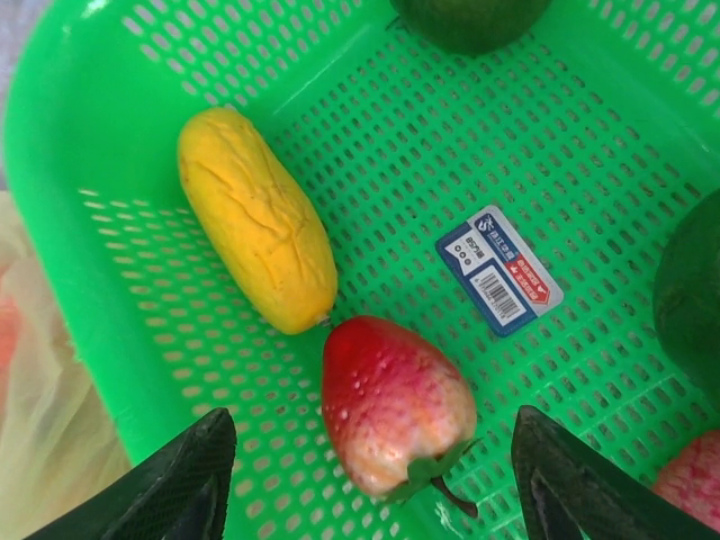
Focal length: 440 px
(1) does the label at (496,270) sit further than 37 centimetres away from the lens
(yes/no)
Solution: No
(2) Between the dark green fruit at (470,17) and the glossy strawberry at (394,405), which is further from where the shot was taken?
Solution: The dark green fruit sits farther back.
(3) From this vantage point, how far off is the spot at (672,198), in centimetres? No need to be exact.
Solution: The camera is 19 centimetres from the spot at (672,198).
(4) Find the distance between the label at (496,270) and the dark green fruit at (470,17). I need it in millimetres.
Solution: Close to 110 millimetres.
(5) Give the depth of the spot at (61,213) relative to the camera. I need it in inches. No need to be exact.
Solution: I'd say 6 inches.
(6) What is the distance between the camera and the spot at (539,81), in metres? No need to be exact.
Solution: Around 0.21 metres.
